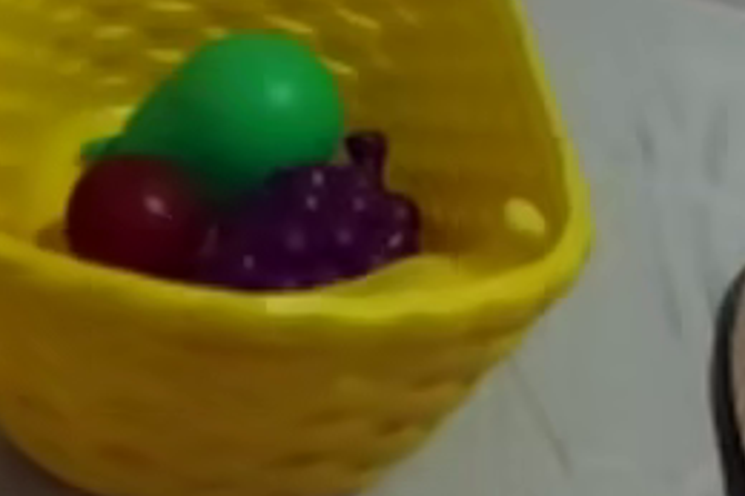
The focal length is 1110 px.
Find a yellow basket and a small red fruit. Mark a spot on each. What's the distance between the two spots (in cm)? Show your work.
Yellow basket: pixel (210, 399), depth ≈ 25.2 cm
Small red fruit: pixel (136, 213), depth ≈ 33.6 cm
Gap in the image plane ≈ 6.0 cm
Depth gap = 33.6 − 25.2 = 8.4 cm
Total distance = √(gap in the image plane² + depth gap²) = √(6.0² + 8.4²) = 10.3 cm
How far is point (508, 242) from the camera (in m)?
0.302
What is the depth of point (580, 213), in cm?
26.8
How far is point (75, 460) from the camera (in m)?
0.281
